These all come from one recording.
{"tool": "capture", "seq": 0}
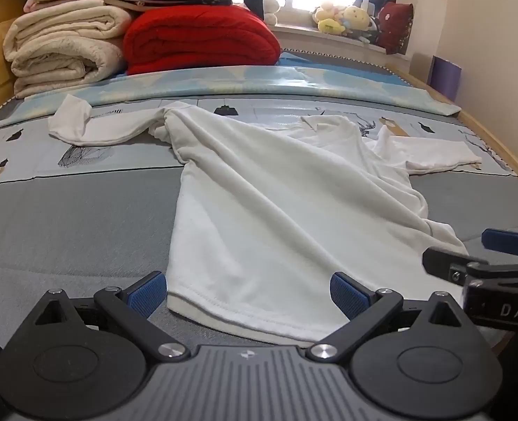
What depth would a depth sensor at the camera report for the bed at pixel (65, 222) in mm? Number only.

286

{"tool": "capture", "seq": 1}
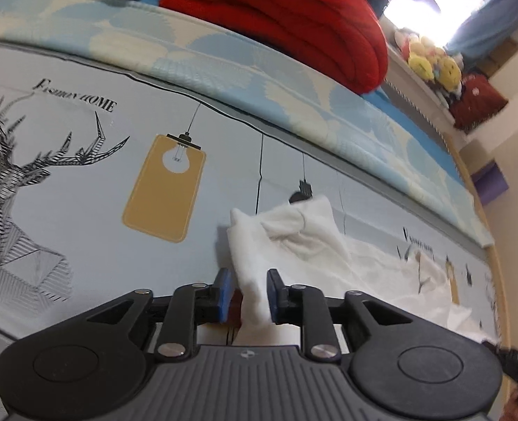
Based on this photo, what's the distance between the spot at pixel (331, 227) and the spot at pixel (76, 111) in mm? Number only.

307

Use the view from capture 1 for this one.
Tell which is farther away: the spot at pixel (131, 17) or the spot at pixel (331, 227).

spot at pixel (131, 17)

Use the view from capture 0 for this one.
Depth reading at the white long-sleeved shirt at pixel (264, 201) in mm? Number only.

339

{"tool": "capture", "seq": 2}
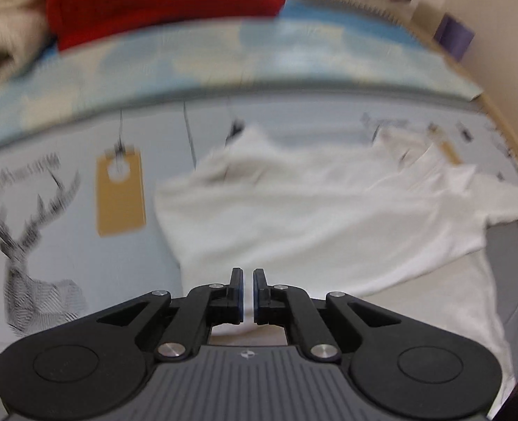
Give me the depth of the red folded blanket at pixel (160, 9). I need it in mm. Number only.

415

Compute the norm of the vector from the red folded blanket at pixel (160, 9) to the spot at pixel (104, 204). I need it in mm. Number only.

465

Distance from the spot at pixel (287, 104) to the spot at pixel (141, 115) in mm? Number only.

224

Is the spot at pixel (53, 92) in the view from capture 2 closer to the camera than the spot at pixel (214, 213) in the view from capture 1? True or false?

false

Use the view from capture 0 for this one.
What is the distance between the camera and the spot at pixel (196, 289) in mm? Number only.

243

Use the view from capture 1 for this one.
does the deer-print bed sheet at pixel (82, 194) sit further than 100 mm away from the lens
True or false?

true

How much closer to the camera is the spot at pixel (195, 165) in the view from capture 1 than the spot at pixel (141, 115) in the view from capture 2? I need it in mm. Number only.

70

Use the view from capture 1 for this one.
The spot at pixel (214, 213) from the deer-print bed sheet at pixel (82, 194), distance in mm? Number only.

125

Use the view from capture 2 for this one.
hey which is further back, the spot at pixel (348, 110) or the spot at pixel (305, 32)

spot at pixel (305, 32)

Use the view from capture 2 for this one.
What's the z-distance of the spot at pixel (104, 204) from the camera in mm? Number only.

260

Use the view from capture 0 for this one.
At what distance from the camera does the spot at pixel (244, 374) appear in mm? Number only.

52

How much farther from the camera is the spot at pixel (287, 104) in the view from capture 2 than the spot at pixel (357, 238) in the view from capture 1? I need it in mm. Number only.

52

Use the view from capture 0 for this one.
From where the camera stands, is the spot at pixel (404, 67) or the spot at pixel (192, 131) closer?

spot at pixel (192, 131)

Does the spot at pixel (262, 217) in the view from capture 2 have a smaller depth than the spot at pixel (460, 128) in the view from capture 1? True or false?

true

